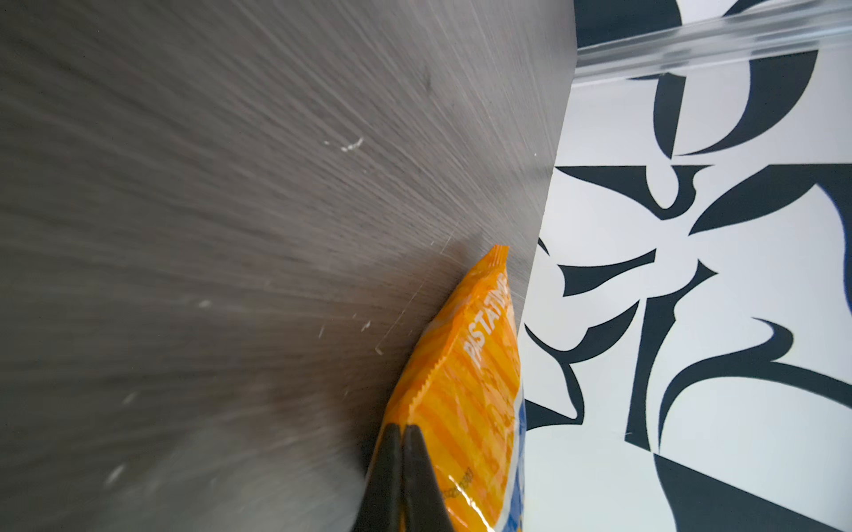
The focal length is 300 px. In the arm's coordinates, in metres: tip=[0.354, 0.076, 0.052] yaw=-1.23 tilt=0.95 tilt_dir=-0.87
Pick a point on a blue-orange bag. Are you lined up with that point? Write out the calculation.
Blue-orange bag: at (475, 368)
Going straight down, the gripper lands at: (333, 392)
Offset right in the picture ≈ 0.052 m
Offset up in the picture ≈ 0.001 m
Picture right, in the arm's axes = (cos(yaw), sin(yaw)) = (cos(-1.23), sin(-1.23)) = (0.334, -0.942)
Picture up, in the arm's axes = (-sin(yaw), cos(yaw)) = (0.942, 0.334)
Move = offset right × picture right + offset up × picture up = 0.052 × (0.334, -0.942) + 0.001 × (0.942, 0.334) = (0.018, -0.049) m
New position = tip + move = (0.354, 0.076) + (0.018, -0.049) = (0.372, 0.027) m
Length of the move = √(0.018² + (-0.049)²) = 0.052 m
Lined up (within 0.02 m)? 0.052 ≥ 0.02, so no
